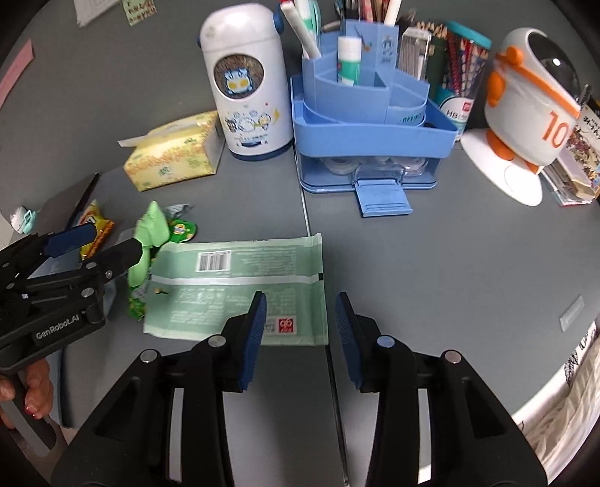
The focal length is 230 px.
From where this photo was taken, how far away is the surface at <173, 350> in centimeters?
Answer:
14.9 centimetres
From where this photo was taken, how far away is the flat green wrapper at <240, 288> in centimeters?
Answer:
16.8 centimetres
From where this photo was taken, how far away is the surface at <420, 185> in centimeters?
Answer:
21.4 centimetres
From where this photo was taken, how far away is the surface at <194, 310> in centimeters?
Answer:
15.9 centimetres
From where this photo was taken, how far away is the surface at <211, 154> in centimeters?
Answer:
24.0 centimetres
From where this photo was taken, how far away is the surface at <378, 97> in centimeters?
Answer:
14.8 centimetres
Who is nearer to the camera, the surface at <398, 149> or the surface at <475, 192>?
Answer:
the surface at <398, 149>
